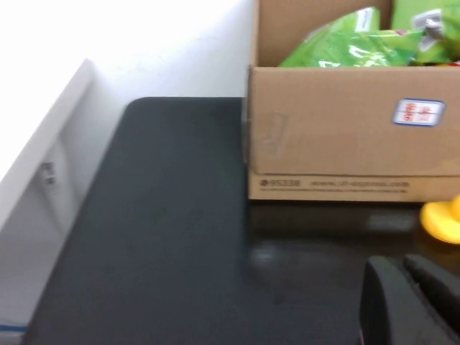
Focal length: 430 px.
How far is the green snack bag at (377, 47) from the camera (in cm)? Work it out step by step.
Real size ≈ 9.1 cm
Edge pixels: (314, 49), (416, 47)
Size in pixels = sqrt((416 - 314)^2 + (49 - 47)^2) = 102 px
Depth = focal length * real size / size in pixels = 430 * 9.1 / 102 = 38.4 cm
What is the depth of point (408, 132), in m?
0.381
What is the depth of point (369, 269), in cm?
10.9
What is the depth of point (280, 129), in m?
0.385
